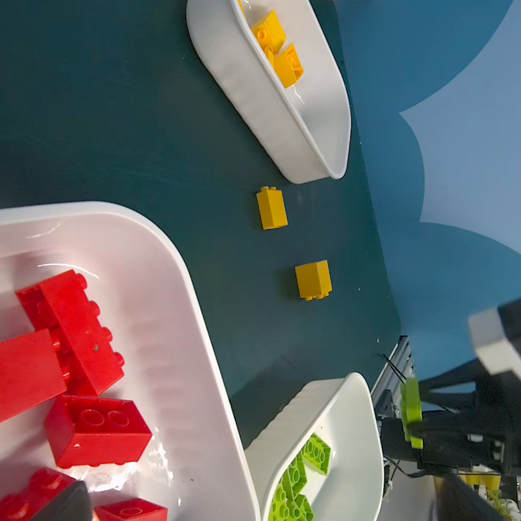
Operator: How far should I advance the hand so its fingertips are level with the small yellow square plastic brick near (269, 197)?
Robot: 0.32 meters
